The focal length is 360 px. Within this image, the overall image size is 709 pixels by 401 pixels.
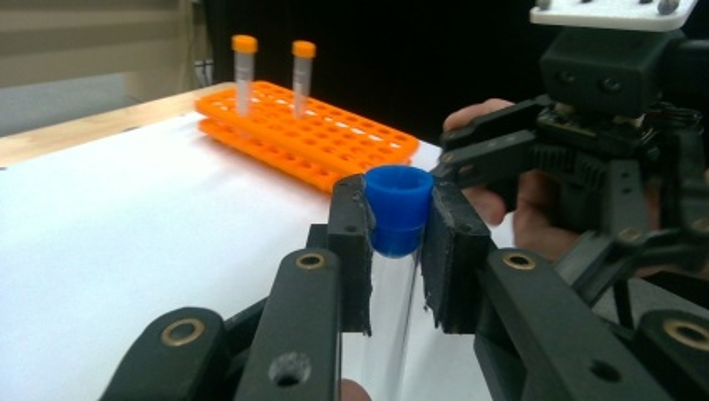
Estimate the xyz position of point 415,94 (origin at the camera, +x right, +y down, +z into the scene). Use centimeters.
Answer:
(17.9, -30.9, 105.5)

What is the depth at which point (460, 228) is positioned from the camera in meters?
0.08

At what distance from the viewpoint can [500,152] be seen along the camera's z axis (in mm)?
181

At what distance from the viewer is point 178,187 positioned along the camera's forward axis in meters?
0.35

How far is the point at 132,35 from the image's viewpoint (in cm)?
148.9

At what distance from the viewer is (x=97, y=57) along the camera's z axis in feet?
4.66

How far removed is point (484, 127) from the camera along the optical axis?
0.652 ft

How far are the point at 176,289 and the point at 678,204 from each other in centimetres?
28.4

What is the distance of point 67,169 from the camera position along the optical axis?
1.140 feet

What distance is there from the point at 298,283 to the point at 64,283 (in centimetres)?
26.3

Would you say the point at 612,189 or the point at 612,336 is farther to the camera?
the point at 612,189

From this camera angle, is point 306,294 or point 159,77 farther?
point 159,77

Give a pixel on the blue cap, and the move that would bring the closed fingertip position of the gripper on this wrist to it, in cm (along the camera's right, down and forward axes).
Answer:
(398,208), offset (0.2, -0.5, -1.5)

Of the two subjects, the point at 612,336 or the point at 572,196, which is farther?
the point at 572,196

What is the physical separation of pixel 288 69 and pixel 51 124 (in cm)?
120.1

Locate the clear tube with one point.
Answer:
(392, 324)

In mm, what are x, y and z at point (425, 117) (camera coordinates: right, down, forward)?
(209, -242, 1060)

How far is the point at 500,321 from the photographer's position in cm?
7.3

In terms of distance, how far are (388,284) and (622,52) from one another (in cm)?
14.2
